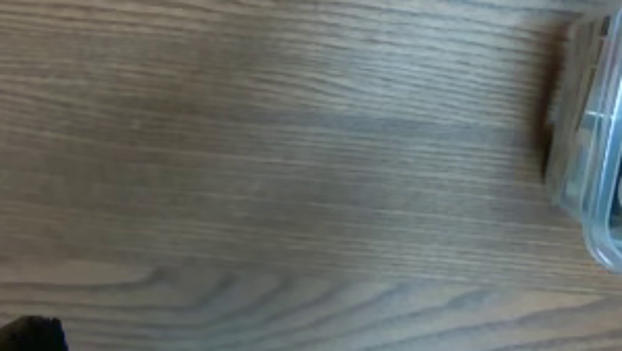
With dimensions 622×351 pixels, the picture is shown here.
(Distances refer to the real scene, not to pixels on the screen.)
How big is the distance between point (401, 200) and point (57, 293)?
19.2 cm

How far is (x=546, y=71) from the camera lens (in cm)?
35.9

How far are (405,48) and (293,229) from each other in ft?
0.379

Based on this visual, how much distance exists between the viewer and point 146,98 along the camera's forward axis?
366 millimetres

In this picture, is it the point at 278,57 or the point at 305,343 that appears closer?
the point at 278,57

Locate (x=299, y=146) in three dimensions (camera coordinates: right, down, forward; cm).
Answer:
(-0.5, -1.6, 36.8)

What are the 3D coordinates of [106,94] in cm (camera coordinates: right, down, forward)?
(-10.6, -4.3, 36.6)

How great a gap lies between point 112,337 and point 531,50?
0.277 meters

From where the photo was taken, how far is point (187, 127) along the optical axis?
0.368 metres

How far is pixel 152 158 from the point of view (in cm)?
37.1

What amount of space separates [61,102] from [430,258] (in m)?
0.215

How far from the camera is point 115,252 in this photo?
1.244 ft

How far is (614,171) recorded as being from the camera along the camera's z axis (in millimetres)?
272

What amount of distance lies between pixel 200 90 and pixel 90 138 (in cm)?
6.3

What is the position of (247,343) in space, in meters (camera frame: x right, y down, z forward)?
(-0.033, 0.092, 0.386)

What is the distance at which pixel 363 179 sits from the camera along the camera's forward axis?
37.0cm

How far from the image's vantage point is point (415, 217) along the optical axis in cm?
37.3

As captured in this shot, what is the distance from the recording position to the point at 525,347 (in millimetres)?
384

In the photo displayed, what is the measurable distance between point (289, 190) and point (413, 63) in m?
0.096
